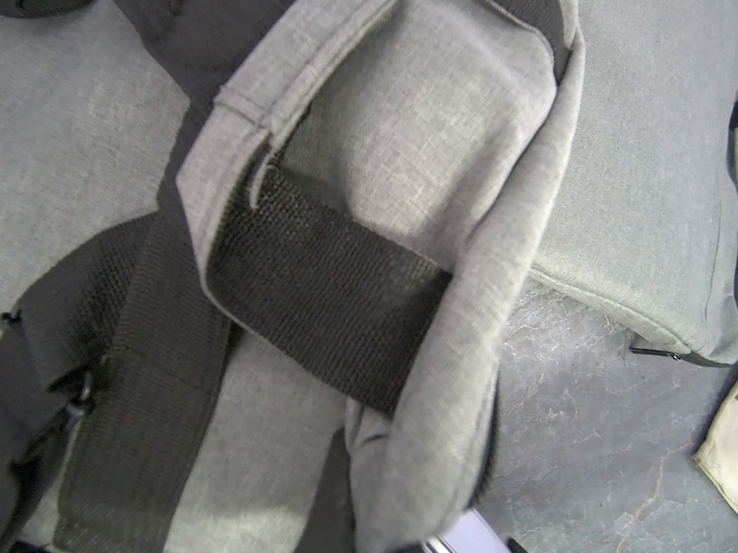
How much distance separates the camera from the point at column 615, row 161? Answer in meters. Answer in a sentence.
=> The range from the camera to the point at column 615, row 161 is 0.285 m.
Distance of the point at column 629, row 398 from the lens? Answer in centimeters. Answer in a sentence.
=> Measured from the camera, the point at column 629, row 398 is 35.3 cm away.
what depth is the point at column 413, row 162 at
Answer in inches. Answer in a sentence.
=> The range from the camera to the point at column 413, row 162 is 3.3 in.
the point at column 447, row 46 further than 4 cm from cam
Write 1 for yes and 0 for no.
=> 1
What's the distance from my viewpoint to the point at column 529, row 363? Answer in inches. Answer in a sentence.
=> In this image, the depth of the point at column 529, row 363 is roughly 12.2 in.
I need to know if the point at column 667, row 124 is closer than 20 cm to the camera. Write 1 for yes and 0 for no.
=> 0
